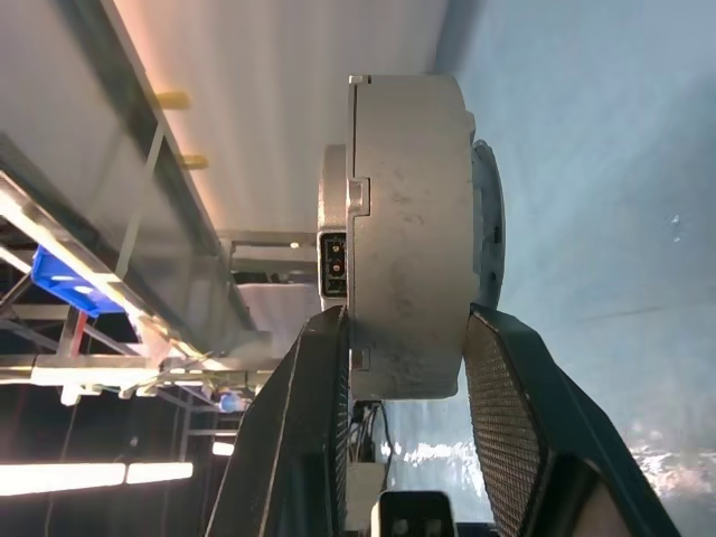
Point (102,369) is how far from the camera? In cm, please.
Close to 88.7 centimeters.

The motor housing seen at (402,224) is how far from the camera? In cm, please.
Close to 8.9 centimeters.

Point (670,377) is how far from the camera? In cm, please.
Close to 16.6 centimeters.

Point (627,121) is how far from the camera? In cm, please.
Close to 20.2 centimeters.

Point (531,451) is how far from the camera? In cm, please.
Close to 6.2 centimeters.

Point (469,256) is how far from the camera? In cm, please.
Close to 8.9 centimeters.

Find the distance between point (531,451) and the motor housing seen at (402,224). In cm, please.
Roughly 4.7 centimeters in a straight line.

